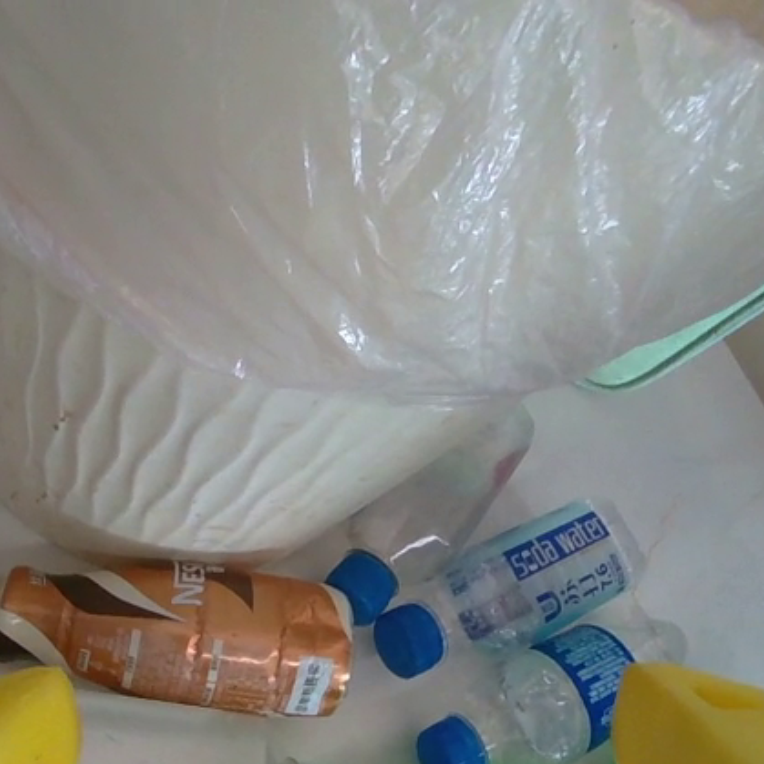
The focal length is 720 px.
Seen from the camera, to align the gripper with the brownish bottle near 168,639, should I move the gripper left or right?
Left.
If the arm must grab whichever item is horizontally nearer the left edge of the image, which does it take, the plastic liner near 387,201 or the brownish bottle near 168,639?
The brownish bottle.
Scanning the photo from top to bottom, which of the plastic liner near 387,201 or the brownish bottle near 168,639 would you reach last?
The brownish bottle.
